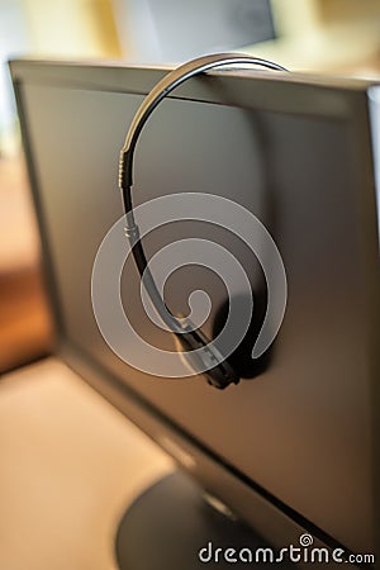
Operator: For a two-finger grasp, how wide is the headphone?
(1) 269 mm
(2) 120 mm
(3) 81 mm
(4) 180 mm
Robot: (4) 180 mm
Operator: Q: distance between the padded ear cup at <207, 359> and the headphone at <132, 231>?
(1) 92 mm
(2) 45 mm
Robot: (1) 92 mm
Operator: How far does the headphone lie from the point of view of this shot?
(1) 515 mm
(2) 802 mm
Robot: (2) 802 mm
